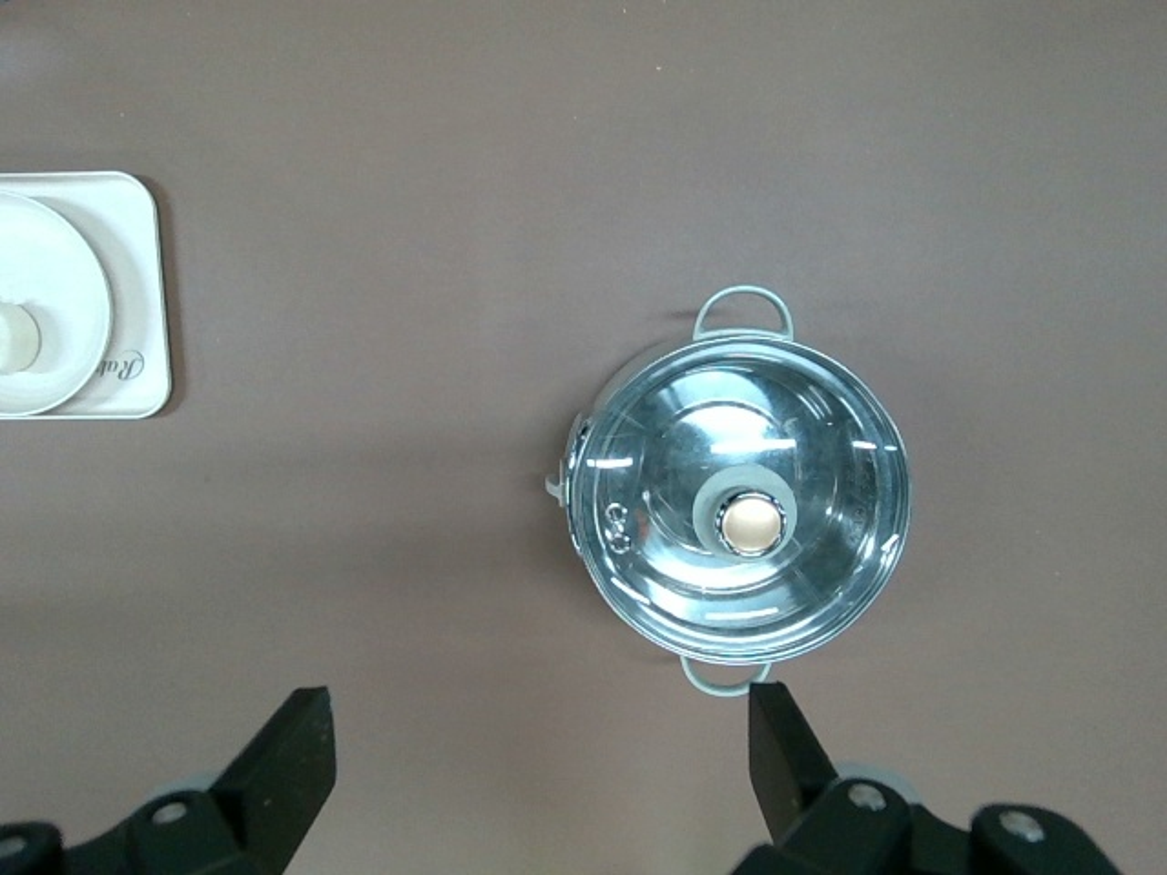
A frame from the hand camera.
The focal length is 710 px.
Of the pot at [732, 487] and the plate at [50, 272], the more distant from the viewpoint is the plate.
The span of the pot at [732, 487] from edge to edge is 24.4 centimetres.
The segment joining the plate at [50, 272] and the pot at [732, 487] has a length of 63.7 centimetres.
